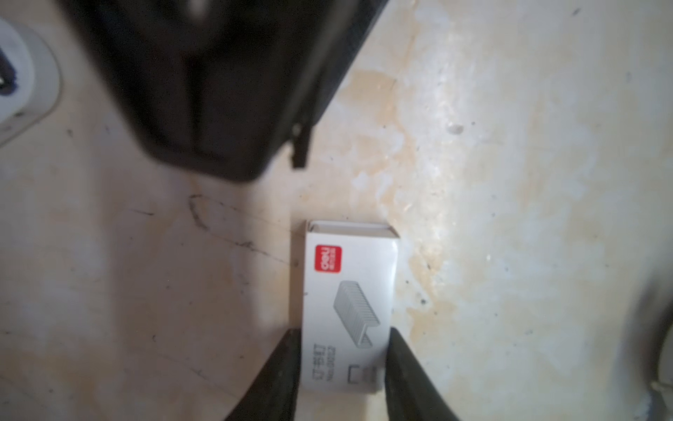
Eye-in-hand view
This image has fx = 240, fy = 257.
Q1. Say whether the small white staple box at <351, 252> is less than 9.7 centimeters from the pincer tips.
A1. yes

